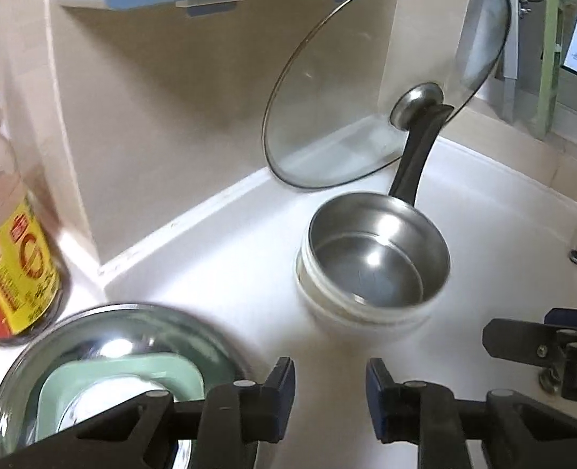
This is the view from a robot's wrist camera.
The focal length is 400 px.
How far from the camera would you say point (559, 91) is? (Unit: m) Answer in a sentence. The distance from the camera to point (559, 91) is 0.518 meters.
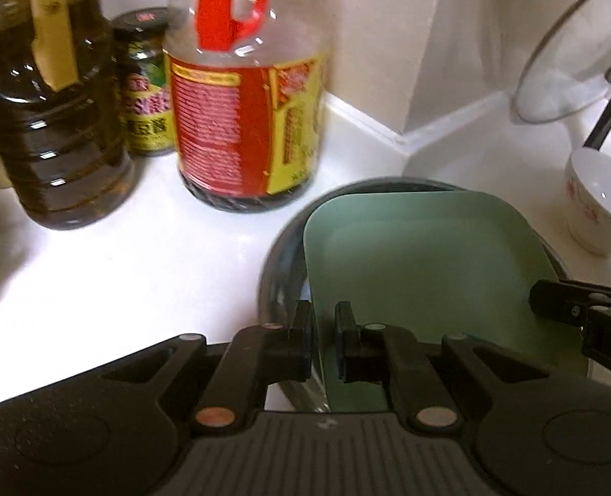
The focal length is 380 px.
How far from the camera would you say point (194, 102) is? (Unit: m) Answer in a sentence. The distance from the camera to point (194, 102) is 0.215 meters.
